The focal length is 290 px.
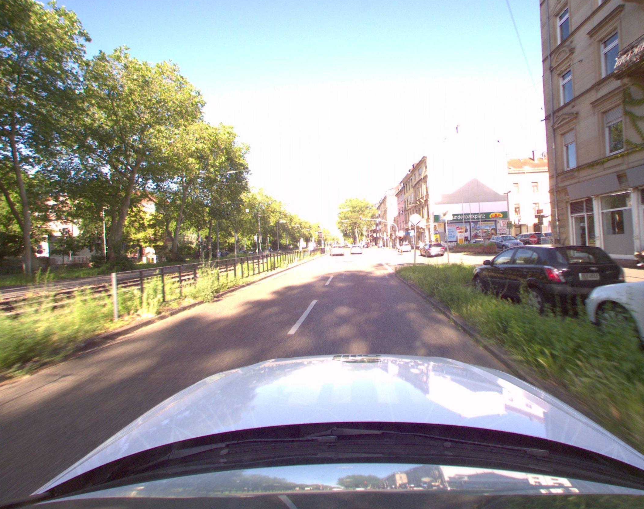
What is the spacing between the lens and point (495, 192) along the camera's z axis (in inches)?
1599

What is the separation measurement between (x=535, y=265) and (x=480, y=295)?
4.23 ft

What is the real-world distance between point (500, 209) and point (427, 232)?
35.7 feet

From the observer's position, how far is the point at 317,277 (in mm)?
13351

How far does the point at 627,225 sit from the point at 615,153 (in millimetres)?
3150

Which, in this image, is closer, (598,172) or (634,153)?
(634,153)

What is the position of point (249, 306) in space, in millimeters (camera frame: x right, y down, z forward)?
(-1723, 1256, 7517)

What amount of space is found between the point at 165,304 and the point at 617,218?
70.0ft

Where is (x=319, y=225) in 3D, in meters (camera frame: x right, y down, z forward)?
(-0.24, -4.50, 46.41)

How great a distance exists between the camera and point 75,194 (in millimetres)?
24344

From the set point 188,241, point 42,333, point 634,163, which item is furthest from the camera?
point 188,241

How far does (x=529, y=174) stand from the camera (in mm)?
44708

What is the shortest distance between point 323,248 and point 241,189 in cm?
1492

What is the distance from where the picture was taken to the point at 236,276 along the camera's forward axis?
1170 cm

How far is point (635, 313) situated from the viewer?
3489 millimetres

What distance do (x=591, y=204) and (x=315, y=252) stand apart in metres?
26.2

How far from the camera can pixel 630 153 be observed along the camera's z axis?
36.0 feet

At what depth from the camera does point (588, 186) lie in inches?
516

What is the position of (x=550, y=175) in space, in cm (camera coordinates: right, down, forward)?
(1357, -458, 1594)

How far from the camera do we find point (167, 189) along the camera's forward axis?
4346cm

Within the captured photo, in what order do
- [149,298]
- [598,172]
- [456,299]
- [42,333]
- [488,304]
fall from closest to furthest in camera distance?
[42,333] < [488,304] < [456,299] < [149,298] < [598,172]

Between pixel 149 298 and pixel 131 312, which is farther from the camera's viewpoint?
pixel 149 298
